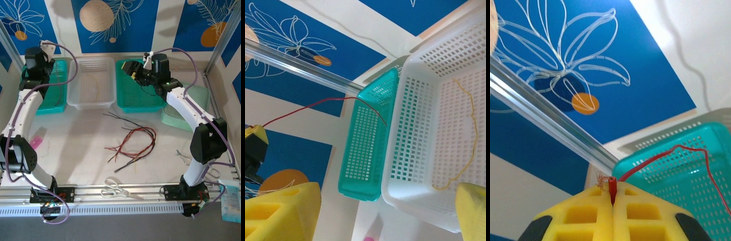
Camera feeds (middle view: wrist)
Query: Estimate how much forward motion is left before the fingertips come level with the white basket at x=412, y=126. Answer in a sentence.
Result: To be level with the white basket at x=412, y=126, the gripper must still advance 35.9 centimetres.
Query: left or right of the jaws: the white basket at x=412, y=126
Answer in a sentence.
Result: From the hand's current position, the white basket at x=412, y=126 is to the right.
